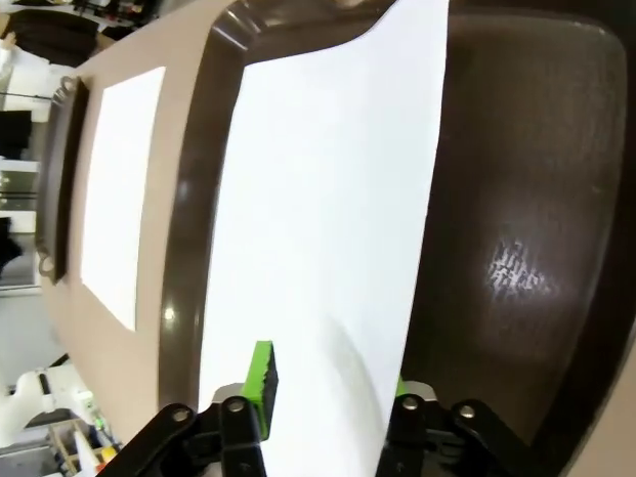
Input: Which of these two is further from the camera: the point at x=176, y=132, the point at x=457, y=224?
Output: The point at x=176, y=132
Input: Any idea how far the point at x=457, y=224 is from the point at x=395, y=171?
Output: 0.038m
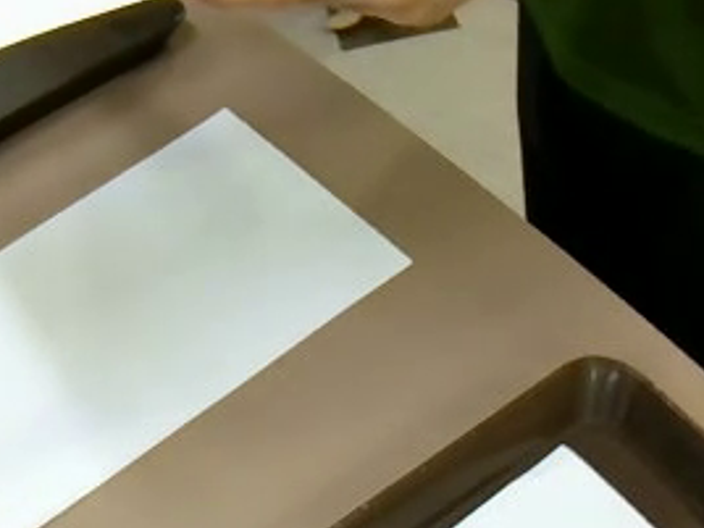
Input: Any idea how far the point at x=634, y=93 is from the point at x=127, y=397?
Output: 0.423m
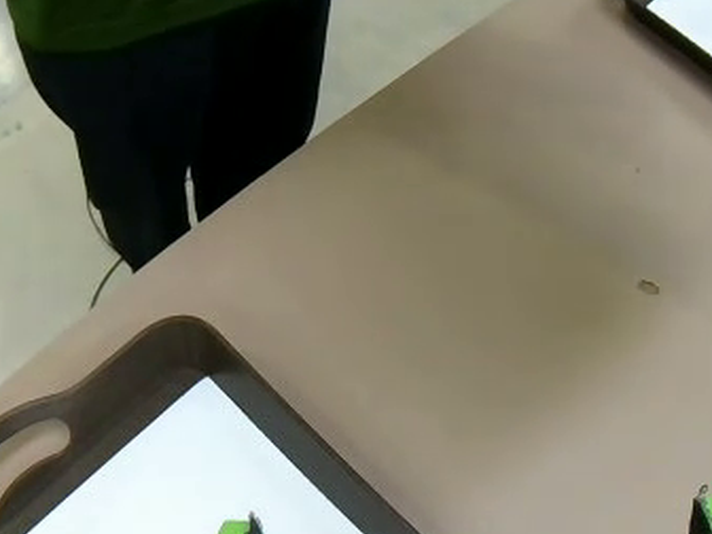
Input: Any idea how far the point at x=566, y=28 is from the point at x=566, y=3?
Output: 0.033m
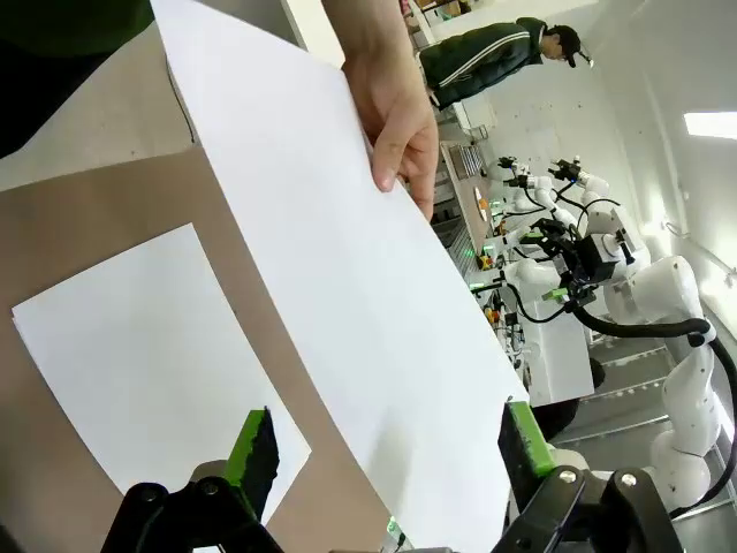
Input: Any idea how far the point at x=99, y=442 is from the point at x=62, y=437?
Output: 0.031m
